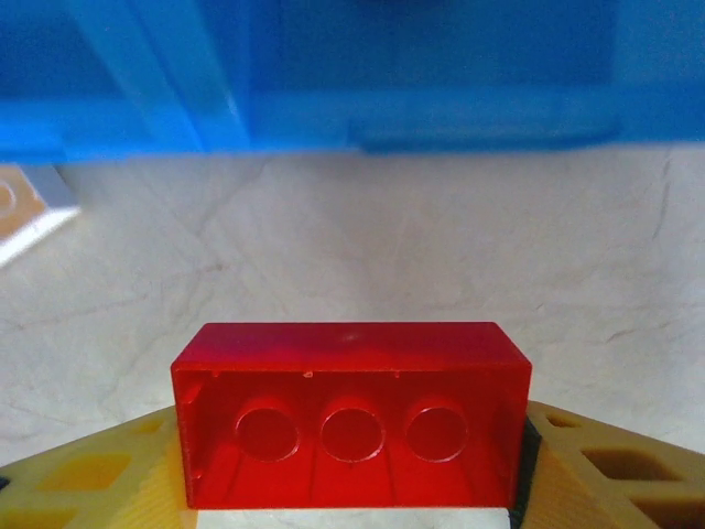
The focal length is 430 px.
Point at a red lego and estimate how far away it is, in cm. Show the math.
Location: (350, 413)
Edges: (178, 416), (525, 415)
Size in pixels = sqrt((525 - 178)^2 + (416 - 415)^2) = 347 px
Physical size ≈ 6.3 cm
Distance = focal length * physical size / size in pixels = 430 * 6.3 / 347 = 7.8 cm
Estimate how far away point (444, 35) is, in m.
0.162
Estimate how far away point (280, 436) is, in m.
0.079
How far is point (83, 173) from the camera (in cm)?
17.8
